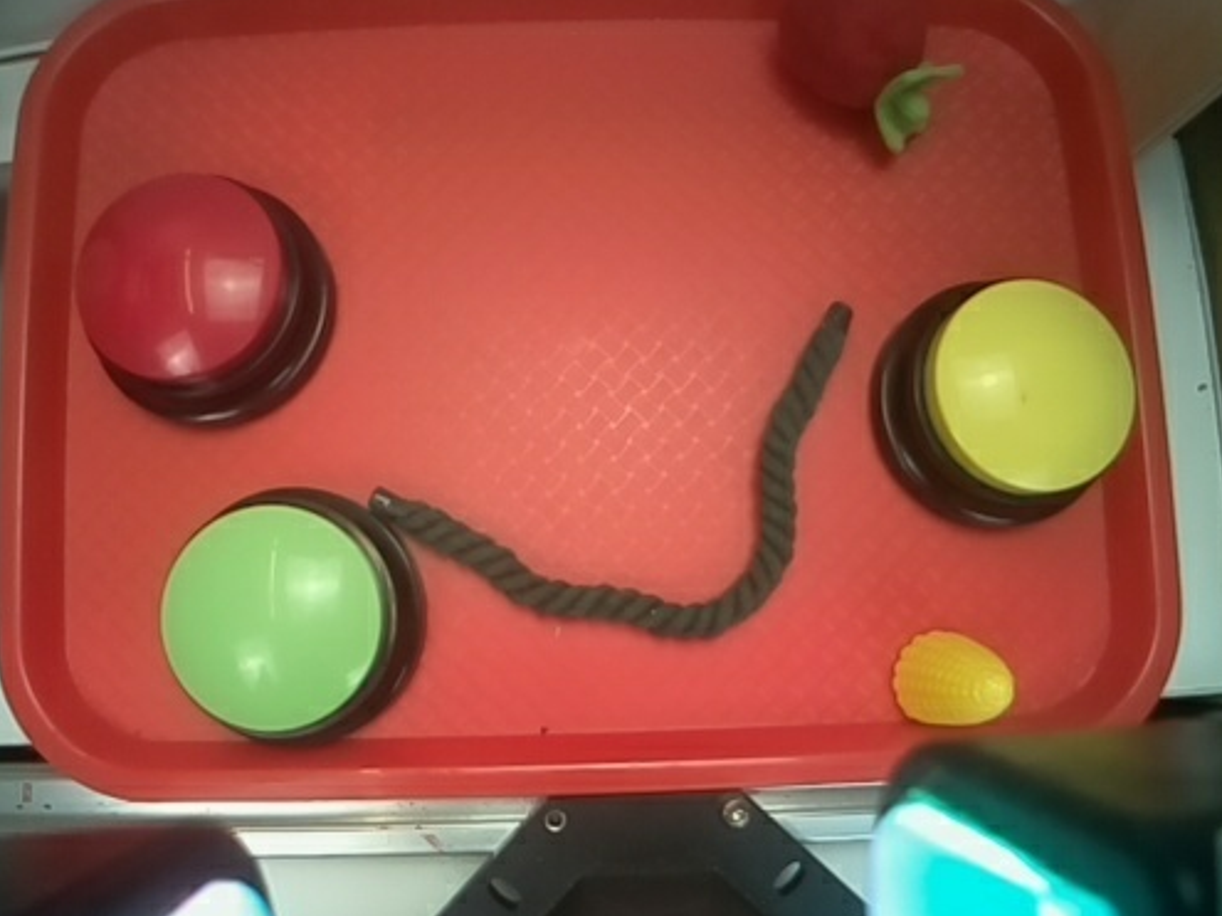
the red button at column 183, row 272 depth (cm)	25.0
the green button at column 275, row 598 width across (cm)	6.9
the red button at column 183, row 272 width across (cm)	6.9
